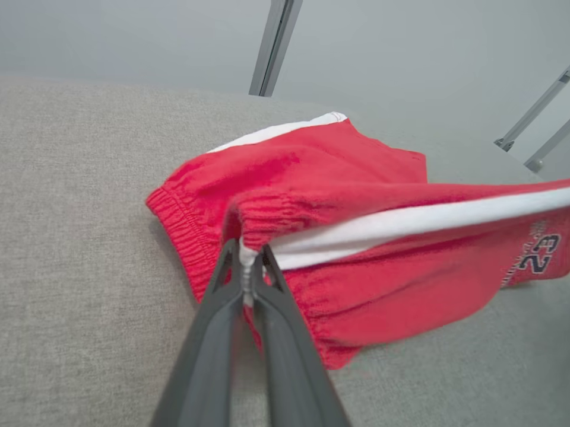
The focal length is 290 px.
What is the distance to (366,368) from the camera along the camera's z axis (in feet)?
0.583

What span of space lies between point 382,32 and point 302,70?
20.4 cm

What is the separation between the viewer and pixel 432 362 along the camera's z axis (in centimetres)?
19.8

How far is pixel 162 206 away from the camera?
17.6 cm

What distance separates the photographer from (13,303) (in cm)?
12.9

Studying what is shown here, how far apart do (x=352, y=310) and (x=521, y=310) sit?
201 millimetres

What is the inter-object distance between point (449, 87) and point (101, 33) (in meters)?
0.913

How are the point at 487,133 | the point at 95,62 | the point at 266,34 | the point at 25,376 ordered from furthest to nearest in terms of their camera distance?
the point at 487,133 > the point at 266,34 > the point at 95,62 > the point at 25,376

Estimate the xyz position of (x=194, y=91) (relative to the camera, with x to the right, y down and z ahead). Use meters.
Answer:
(-0.116, -0.158, 0.369)

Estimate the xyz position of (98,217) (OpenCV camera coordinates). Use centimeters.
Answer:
(-12.2, 0.3, 17.9)

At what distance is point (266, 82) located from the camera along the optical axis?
2.345 feet

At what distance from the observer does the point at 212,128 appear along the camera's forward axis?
299 millimetres

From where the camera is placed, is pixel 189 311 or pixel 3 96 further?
pixel 3 96

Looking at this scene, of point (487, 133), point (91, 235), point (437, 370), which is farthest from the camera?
point (487, 133)

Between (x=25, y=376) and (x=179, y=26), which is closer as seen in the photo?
(x=25, y=376)

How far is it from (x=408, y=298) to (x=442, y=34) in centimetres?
84.2

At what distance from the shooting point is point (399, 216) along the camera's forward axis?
0.483 feet

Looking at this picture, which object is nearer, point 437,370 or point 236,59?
point 437,370

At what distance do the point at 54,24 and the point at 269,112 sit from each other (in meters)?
0.450

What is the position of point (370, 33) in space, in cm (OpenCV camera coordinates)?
(19.9, -42.2, 71.4)

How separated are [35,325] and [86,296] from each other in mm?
26

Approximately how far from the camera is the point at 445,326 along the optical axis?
221 millimetres

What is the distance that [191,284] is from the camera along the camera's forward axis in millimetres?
159
